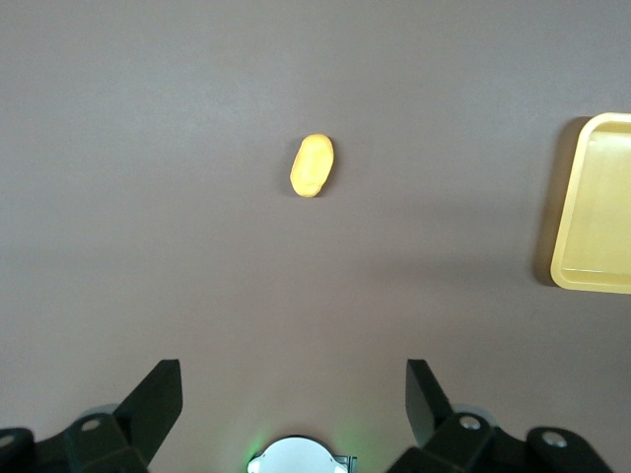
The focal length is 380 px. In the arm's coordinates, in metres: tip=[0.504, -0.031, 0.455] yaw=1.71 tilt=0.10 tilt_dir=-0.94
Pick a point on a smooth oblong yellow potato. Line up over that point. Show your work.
Smooth oblong yellow potato: at (312, 167)
Going straight down, the gripper lands at: (338, 240)
Gap right in the image ≈ -0.033 m
Gap up in the image ≈ 0.114 m
Image right, in the arm's axes = (cos(yaw), sin(yaw)) = (cos(1.71), sin(1.71)) = (-0.139, 0.990)
Image up, in the arm's axes = (-sin(yaw), cos(yaw)) = (-0.990, -0.139)
Move = gap right × image right + gap up × image up = -0.033 × (-0.139, 0.990) + 0.114 × (-0.990, -0.139) = (-0.108, -0.049) m
New position = tip + move = (0.504, -0.031) + (-0.108, -0.049) = (0.396, -0.080) m
Distance to move = √((-0.108)² + (-0.049)²) = 0.119 m
Lined up before moving (within 0.02 m)? 0.119 ≥ 0.02, so no
